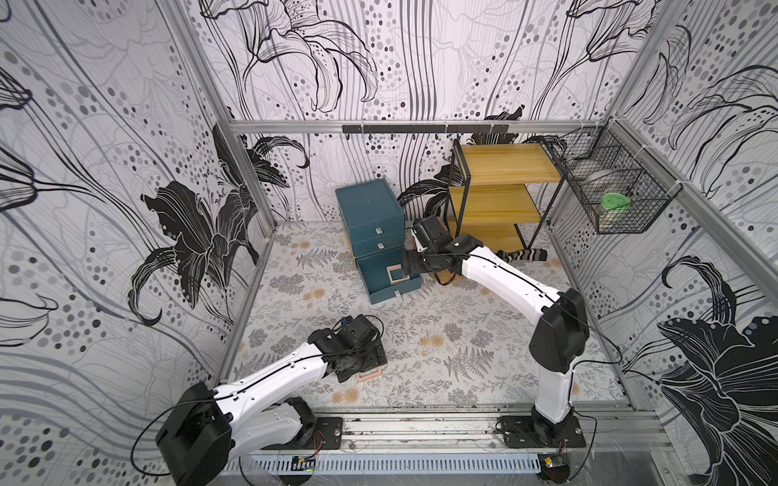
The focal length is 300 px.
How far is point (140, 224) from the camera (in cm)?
63.9
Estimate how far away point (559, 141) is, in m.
1.00
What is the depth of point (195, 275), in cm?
81.9
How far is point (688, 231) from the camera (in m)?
0.70
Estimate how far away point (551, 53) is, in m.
0.80
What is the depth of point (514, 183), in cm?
114.0
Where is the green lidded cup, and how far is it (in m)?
(609, 201), 0.806 m
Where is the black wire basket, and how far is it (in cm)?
(619, 181), 80.4 cm
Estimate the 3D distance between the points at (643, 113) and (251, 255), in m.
1.34
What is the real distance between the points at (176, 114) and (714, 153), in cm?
124.2
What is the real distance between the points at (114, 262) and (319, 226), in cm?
70.6
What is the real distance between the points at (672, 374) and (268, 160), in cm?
133.5
